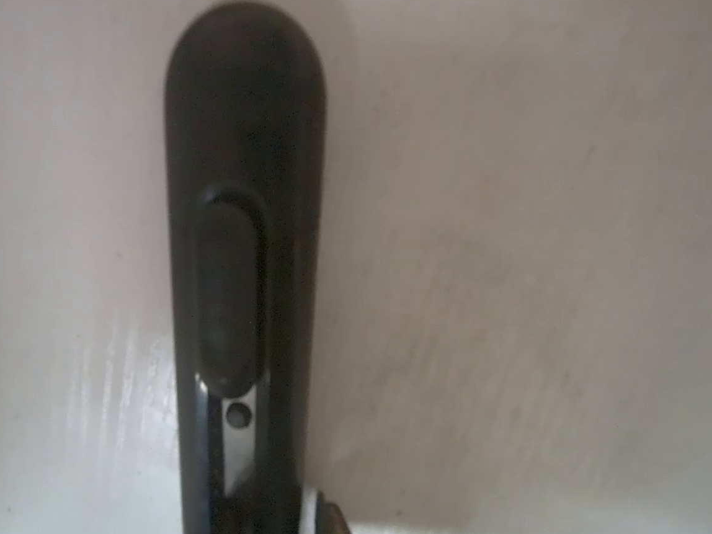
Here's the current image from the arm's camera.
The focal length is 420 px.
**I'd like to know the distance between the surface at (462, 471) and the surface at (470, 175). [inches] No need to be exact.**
2 inches or so.

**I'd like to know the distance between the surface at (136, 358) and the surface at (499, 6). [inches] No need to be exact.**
4 inches or so.

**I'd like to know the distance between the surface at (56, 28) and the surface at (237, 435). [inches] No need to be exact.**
3 inches or so.

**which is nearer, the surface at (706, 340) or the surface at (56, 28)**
That's the surface at (56, 28).

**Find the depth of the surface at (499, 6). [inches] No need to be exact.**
The camera is 3 inches from the surface at (499, 6).

